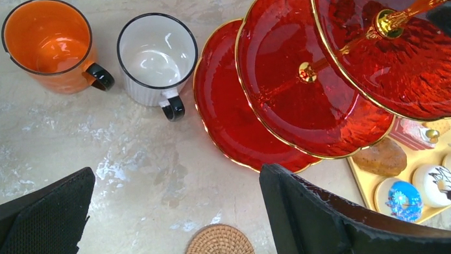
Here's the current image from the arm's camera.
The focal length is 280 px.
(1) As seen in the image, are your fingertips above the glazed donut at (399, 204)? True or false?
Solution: true
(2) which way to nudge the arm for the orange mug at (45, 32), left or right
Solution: left
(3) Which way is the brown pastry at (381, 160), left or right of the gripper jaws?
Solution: right
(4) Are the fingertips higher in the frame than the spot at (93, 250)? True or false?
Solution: true
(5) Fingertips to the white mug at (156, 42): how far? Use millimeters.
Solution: 256 millimeters
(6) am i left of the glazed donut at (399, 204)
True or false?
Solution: true
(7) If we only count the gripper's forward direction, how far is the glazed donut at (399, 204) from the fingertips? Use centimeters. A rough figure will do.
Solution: 10 centimeters
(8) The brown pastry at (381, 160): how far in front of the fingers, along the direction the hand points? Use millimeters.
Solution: 163 millimeters
